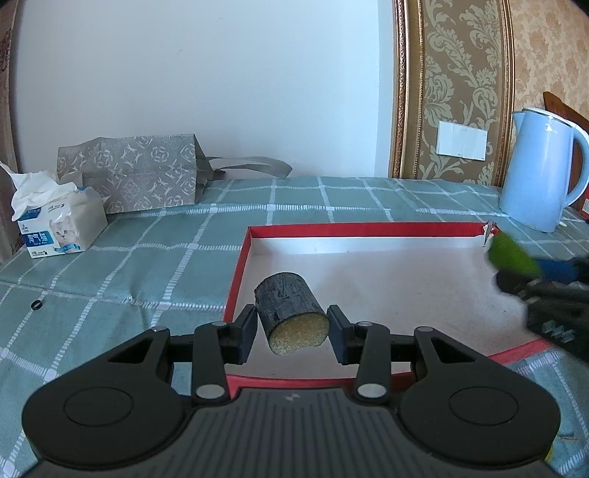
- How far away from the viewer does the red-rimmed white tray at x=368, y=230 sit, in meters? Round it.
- 0.31 meters
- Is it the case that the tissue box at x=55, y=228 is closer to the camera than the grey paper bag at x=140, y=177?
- yes
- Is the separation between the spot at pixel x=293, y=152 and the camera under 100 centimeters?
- yes
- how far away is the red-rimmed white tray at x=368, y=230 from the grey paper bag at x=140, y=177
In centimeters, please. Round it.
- 37 centimeters
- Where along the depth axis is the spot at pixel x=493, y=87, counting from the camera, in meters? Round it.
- 0.52 meters
